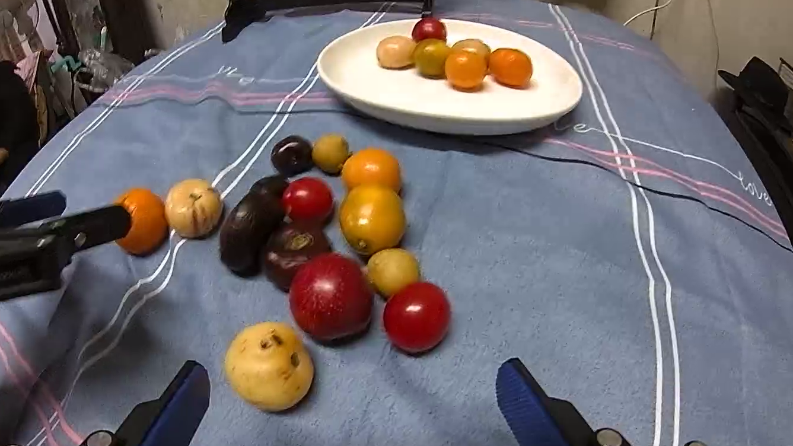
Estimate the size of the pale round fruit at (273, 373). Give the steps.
Actual size ≈ 3.9 cm
Edges: (243, 329), (294, 405)
Apparent size = √((294 − 243)² + (405 − 329)²) = 92 px
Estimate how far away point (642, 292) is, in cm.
16.5
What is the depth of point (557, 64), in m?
0.295
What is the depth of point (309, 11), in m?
0.542
